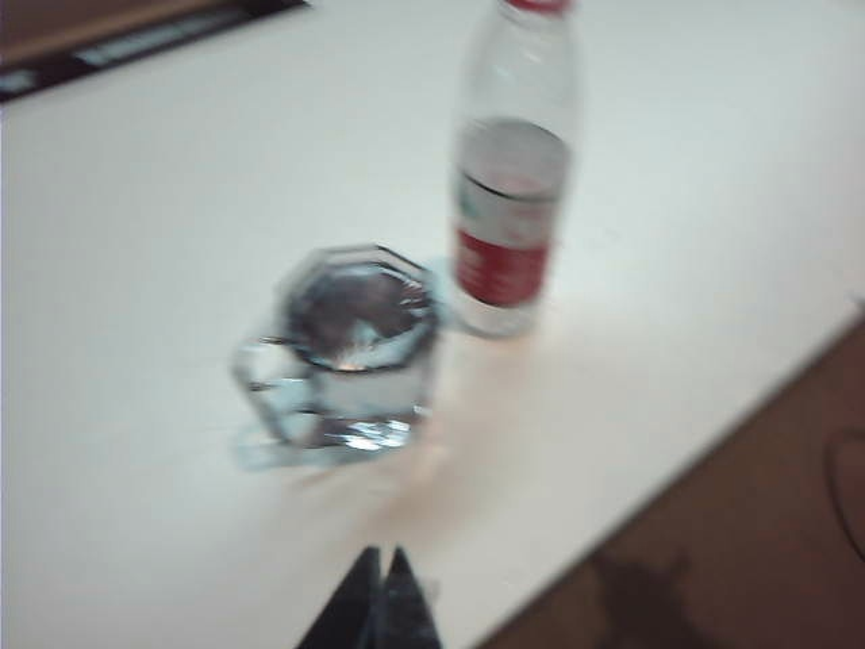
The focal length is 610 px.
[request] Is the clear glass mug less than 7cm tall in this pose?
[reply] Nope.
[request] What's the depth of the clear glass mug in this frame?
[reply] 30.0cm.
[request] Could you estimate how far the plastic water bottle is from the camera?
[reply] 29.7cm.
